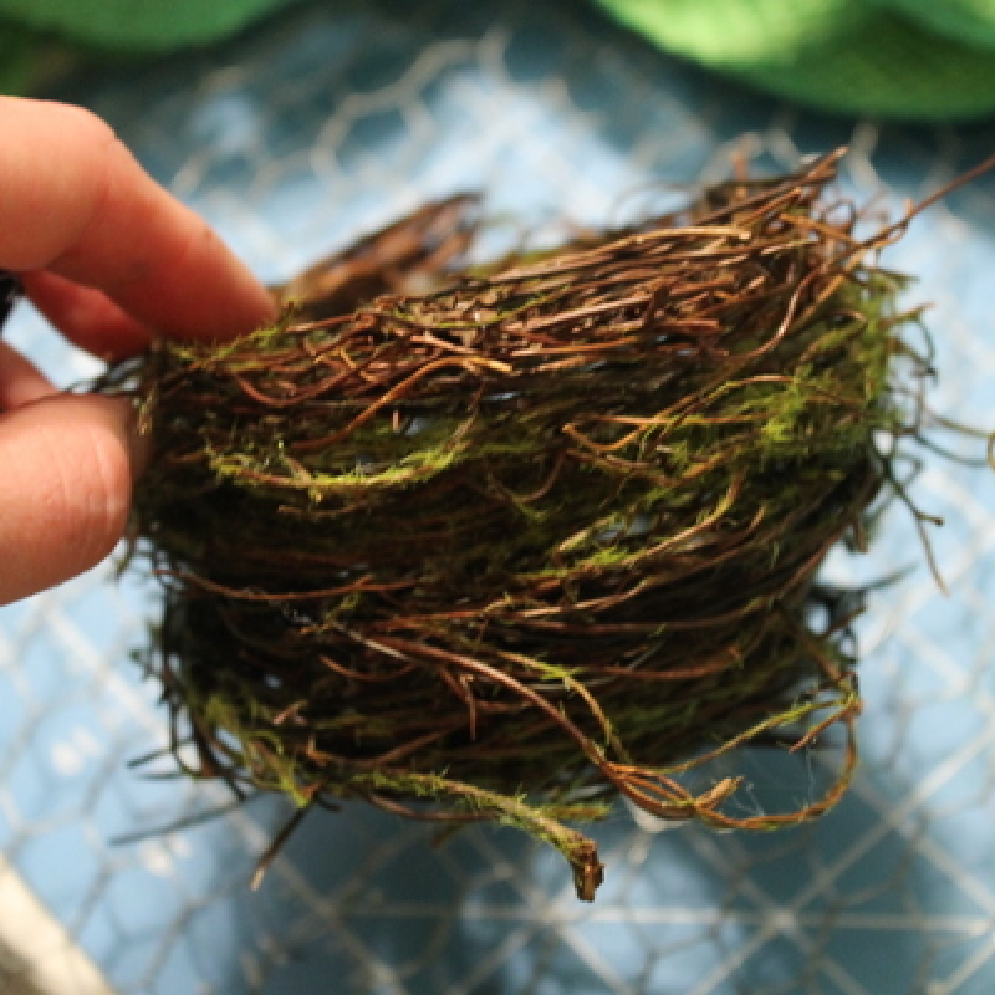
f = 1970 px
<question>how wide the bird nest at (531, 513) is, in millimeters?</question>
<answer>108</answer>
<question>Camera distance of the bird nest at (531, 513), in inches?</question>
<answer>10.0</answer>
